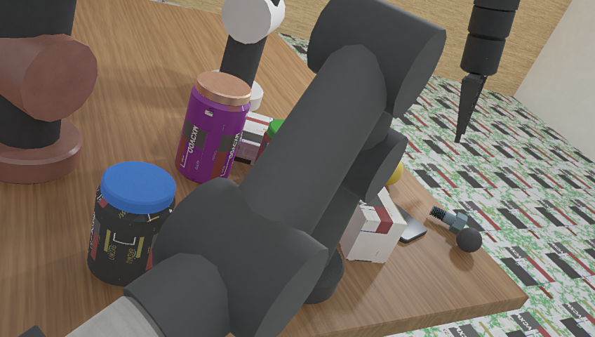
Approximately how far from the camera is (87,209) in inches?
22.29

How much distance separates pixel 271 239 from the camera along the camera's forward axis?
286mm

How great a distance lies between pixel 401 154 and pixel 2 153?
45.2 cm

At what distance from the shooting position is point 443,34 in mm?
377

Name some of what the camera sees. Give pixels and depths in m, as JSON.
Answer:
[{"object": "ball", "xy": [469, 239], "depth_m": 0.739}, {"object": "jar", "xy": [128, 220], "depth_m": 0.439}, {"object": "bolt", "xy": [450, 219], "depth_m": 0.792}]

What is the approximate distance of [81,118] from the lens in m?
0.721

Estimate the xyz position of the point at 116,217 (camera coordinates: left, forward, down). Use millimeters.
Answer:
(167, 438, 46)

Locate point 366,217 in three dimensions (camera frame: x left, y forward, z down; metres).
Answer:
(-0.089, 0.611, 0.064)

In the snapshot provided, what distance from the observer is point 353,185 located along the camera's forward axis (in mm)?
470

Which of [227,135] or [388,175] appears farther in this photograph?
[227,135]

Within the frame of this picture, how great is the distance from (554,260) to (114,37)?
2108 mm

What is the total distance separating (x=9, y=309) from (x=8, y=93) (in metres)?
0.226

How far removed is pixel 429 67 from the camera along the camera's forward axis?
397mm

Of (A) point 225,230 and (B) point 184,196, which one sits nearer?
(A) point 225,230

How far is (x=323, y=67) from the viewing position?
1.224ft

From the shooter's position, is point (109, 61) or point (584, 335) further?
point (584, 335)

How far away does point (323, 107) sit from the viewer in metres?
0.339

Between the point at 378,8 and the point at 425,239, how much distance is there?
0.471 m
